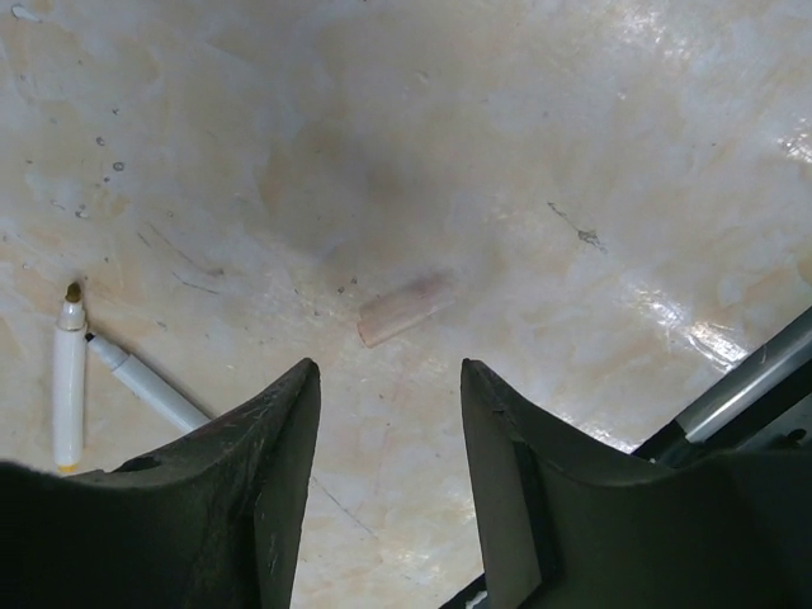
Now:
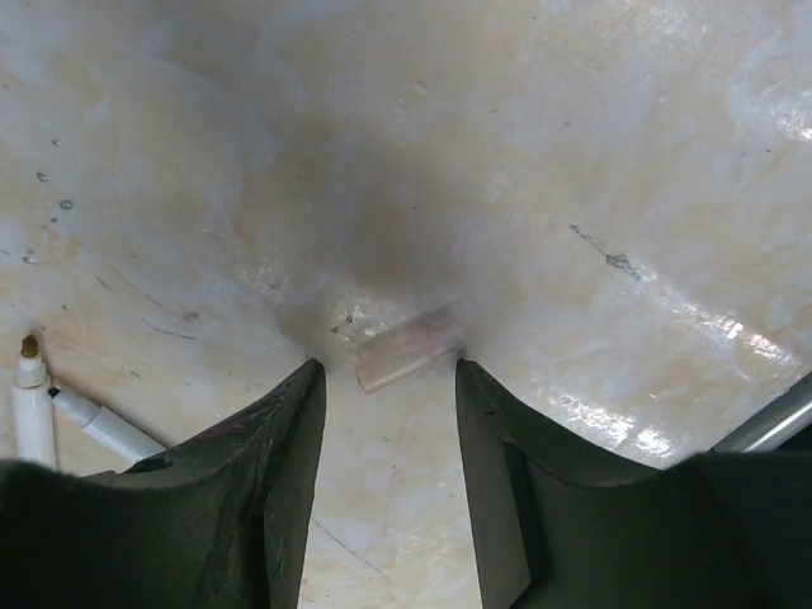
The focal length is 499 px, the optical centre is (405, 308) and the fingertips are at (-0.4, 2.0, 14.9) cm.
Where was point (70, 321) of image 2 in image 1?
[110, 272]
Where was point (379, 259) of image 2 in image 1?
[383, 226]
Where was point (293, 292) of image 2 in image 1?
[307, 253]
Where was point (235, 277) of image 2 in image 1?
[257, 237]
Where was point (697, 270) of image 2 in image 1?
[657, 248]
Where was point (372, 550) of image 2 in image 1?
[364, 508]
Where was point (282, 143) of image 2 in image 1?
[305, 121]
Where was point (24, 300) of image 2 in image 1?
[72, 251]
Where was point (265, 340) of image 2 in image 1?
[280, 297]
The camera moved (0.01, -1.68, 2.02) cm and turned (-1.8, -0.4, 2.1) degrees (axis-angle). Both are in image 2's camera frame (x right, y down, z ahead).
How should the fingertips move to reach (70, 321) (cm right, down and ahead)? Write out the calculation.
Match in image 1: (110, 272)
Lens distortion: small
Without the rotation = (110, 272) rotated by (1.8, 0.4, -2.1) degrees = (113, 267)
Disparity in y = 267 - 321 = -54 px
Pixels from centre = 267 - 308 = -41 px
Depth = (focal length × move down - pixels from centre × move ahead) / disparity = (499 × (-1.68) - (-41) × 2.02) / (-54) = (-838.32 - (-82.82)) / (-54) = -755.5 / (-54) = 14.0 cm
Right of the camera = (x - centre x) × depth / focal length = (70 - 405) × 14.0 / 499 = -9.4 cm
Down from the camera = (y - centre y) × depth / focal length = (321 - 308) × 14.0 / 499 = 0.4 cm
From the fingertips = (right, down, depth) - fingertips = (-9.4, 0.4, 14.0) - (-0.4, 2.0, 14.9) = (-9.0, -1.6, -0.9) cm
Is that point where the fingertips would close? no
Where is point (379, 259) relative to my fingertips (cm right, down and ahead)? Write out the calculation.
Match in image 1: (383, 226)
Lens distortion: small
Without the rotation = (383, 226) rotated by (1.8, 0.4, -2.1) degrees = (383, 211)
Disparity in y = 211 - 259 = -48 px
Pixels from centre = 211 - 308 = -97 px
Depth = (focal length × move down - pixels from centre × move ahead) / disparity = (499 × (-1.68) - (-97) × 2.02) / (-48) = (-838.32 - (-195.94)) / (-48) = -642.38 / (-48) = 13.4 cm
Right of the camera = (x - centre x) × depth / focal length = (379 - 405) × 13.4 / 499 = -0.7 cm
Down from the camera = (y - centre y) × depth / focal length = (259 - 308) × 13.4 / 499 = -1.3 cm
From the fingertips = (right, down, depth) - fingertips = (-0.7, -1.3, 13.4) - (-0.4, 2.0, 14.9) = (-0.3, -3.3, -1.5) cm
Is that point where the fingertips would close? no
